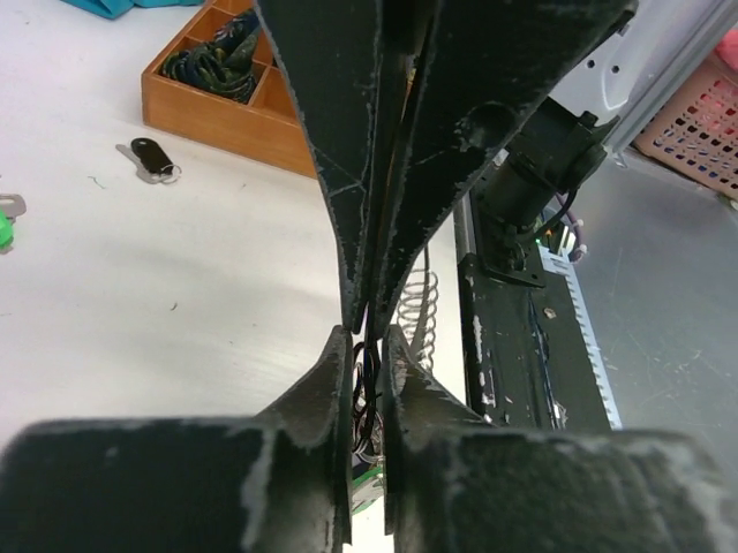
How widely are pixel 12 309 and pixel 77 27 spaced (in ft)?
1.151

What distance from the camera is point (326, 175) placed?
0.086m

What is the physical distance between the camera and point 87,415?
23.9 centimetres

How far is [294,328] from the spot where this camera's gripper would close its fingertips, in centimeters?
17.9

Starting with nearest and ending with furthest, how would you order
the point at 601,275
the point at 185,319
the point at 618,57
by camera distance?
the point at 185,319 < the point at 618,57 < the point at 601,275

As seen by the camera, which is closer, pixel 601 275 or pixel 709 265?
pixel 601 275

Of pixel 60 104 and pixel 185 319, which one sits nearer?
pixel 185 319

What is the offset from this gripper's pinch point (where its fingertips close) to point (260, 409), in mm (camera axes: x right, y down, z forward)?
(-68, 63, 125)

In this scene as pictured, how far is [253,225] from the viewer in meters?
0.368

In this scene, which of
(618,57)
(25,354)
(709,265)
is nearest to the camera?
(25,354)

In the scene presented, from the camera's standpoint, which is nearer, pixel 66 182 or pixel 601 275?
pixel 66 182

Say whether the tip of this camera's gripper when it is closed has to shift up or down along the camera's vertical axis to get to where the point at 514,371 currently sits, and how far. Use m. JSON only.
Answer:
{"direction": "down", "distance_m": 0.058}

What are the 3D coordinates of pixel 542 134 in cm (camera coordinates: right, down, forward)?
(14.3, -12.2, 38.6)

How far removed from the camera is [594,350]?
409 millimetres

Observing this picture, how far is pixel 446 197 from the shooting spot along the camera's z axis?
84 mm

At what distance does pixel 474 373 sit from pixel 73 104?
0.407 meters

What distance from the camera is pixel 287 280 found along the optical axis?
0.344m

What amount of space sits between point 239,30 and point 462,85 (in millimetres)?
408

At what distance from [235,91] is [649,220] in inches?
22.13

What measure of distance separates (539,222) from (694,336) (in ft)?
0.673

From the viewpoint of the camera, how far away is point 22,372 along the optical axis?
0.241 metres

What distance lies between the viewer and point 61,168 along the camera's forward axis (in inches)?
13.24

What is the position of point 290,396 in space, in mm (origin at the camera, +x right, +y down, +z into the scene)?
(-17, 24, 88)

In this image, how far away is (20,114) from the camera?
0.356m

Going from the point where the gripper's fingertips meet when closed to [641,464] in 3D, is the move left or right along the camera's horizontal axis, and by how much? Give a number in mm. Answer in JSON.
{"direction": "right", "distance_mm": 21}

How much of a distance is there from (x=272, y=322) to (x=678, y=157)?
756 millimetres

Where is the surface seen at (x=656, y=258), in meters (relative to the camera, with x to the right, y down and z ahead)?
(0.352, -0.021, 0.560)
